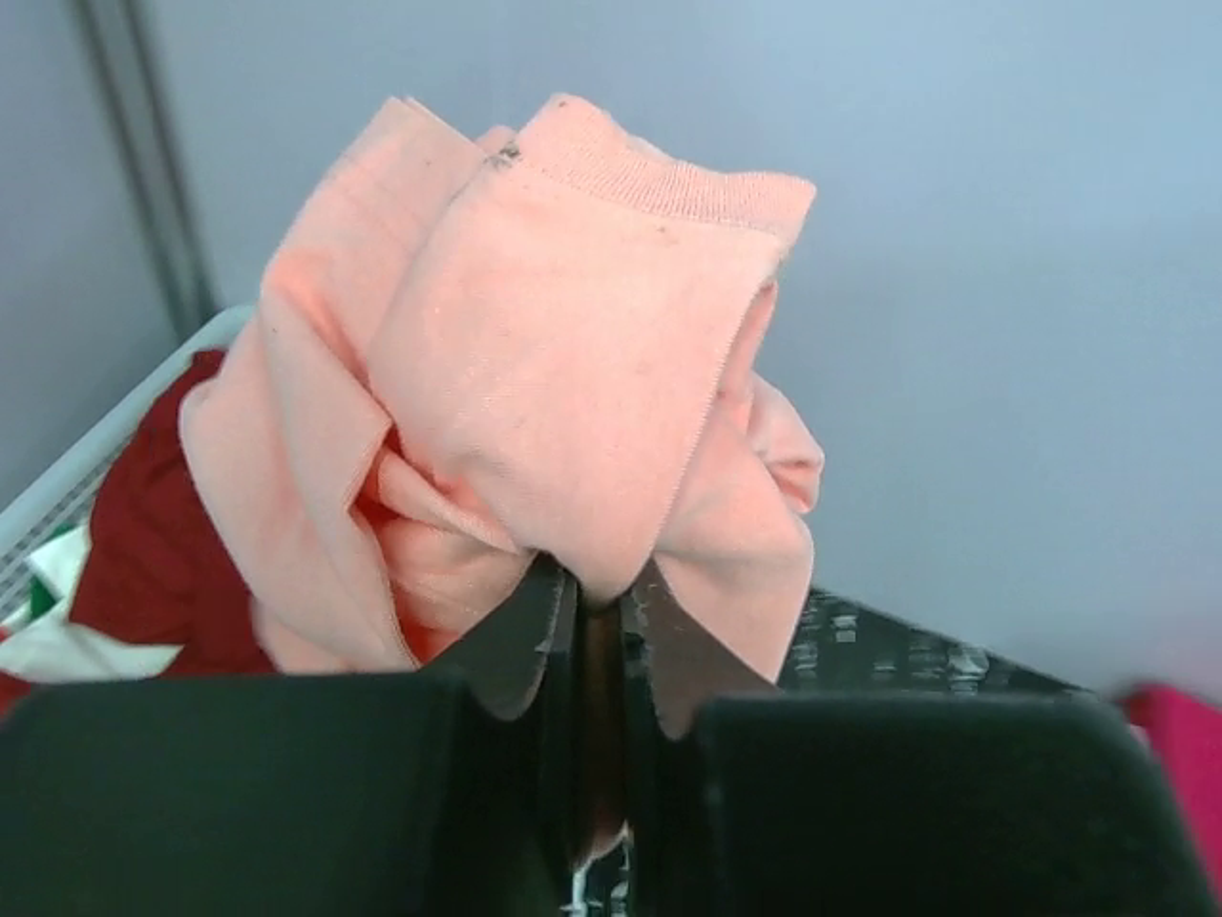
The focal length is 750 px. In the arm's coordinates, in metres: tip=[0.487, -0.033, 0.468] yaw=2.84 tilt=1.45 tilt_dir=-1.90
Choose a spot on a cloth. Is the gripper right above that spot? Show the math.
Cloth: pixel (489, 363)
Going straight down, the gripper lands at: (604, 562)
Error right in the picture ≈ -0.029 m
Error up in the picture ≈ 0.016 m
Picture right, in the arm's axes = (cos(yaw), sin(yaw)) = (cos(2.84), sin(2.84)) = (-0.955, 0.297)
Picture up, in the arm's axes = (-sin(yaw), cos(yaw)) = (-0.297, -0.955)
Move = error right * picture right + error up * picture up = -0.029 * (-0.955, 0.297) + 0.016 * (-0.297, -0.955) = (0.023, -0.024) m
New position = tip + move = (0.487, -0.033) + (0.023, -0.024) = (0.510, -0.057) m
Length of the move = sqrt(0.023^2 + (-0.024)^2) = 0.033 m
Lined up (within 0.02 m)? 0.033 >= 0.02, so no
